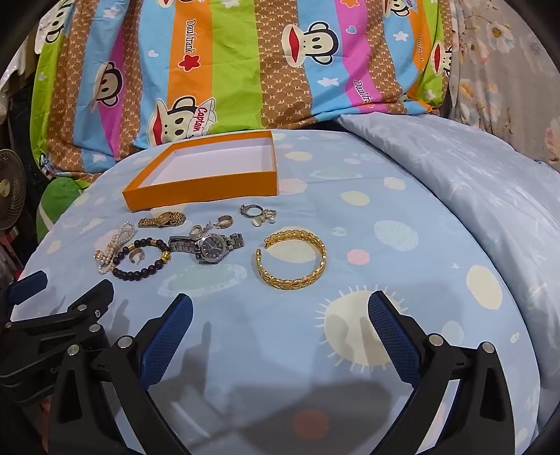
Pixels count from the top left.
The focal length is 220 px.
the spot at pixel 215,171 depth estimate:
0.317 m
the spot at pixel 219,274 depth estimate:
0.167 m
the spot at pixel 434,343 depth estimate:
0.060 m
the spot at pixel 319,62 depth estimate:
0.519 m
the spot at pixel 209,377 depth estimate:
0.105 m
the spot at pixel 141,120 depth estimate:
0.498 m
